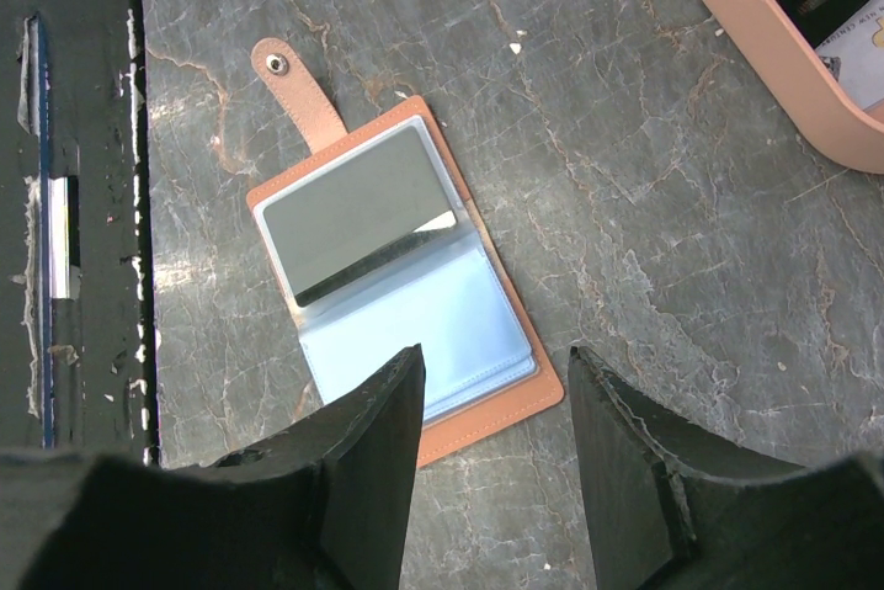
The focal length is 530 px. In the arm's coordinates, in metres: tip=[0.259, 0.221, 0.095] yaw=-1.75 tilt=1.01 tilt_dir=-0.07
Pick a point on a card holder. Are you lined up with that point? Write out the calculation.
Card holder: pixel (432, 296)
Where the gripper would land if it went straight down: (530, 357)
Offset right in the image ≈ -0.044 m
Offset up in the image ≈ 0.028 m
Image right, in the arm's axes = (cos(yaw), sin(yaw)) = (cos(-1.75), sin(-1.75)) = (-0.178, -0.984)
Image up, in the arm's axes = (-sin(yaw), cos(yaw)) = (0.984, -0.178)
Move = offset right · image right + offset up · image up = -0.044 · (-0.178, -0.984) + 0.028 · (0.984, -0.178) = (0.035, 0.038) m
Goal = tip + move = (0.259, 0.221) + (0.035, 0.038) = (0.294, 0.259) m
Distance to move = √(0.035² + 0.038²) = 0.052 m
Lined up (within 0.02 m)? 0.052 ≥ 0.02, so no
